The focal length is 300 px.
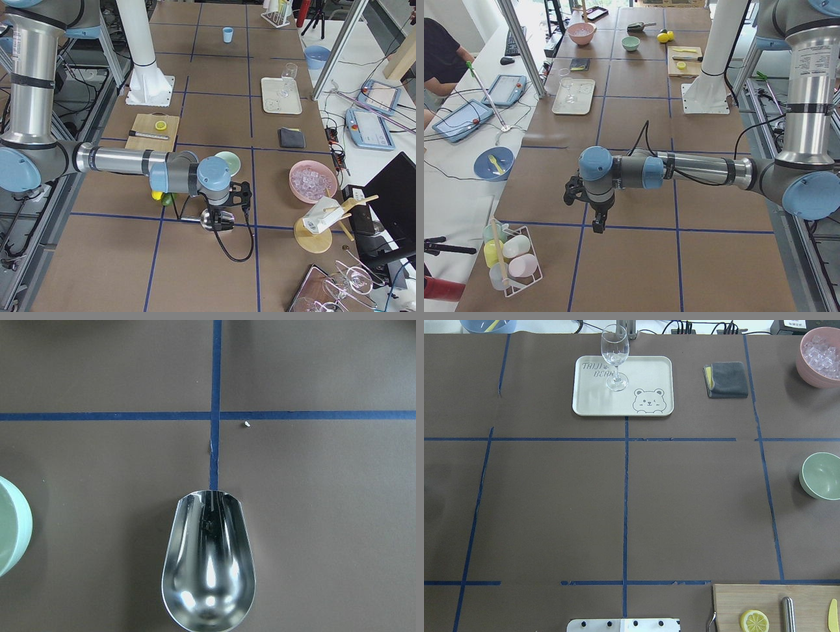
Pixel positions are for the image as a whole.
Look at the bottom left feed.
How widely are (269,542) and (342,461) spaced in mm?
126

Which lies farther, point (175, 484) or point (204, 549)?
point (175, 484)

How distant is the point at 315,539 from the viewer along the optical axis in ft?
1.125

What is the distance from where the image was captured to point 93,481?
1.214ft

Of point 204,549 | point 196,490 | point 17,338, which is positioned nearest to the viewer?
point 204,549

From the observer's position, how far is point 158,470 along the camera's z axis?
1.192 feet

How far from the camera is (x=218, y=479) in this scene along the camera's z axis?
0.356 m

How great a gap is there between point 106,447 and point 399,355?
0.363 metres

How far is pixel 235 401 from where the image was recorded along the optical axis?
1.178 feet

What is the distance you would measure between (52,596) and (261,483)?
0.288 m

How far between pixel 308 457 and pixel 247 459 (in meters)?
0.070

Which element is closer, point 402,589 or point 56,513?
point 402,589

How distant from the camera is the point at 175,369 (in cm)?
36.8

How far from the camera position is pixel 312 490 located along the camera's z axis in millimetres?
346

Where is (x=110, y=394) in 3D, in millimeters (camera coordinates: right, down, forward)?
(-122, -100, 374)

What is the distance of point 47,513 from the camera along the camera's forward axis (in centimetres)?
37.3

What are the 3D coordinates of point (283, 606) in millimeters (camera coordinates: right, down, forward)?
(84, 149, 342)
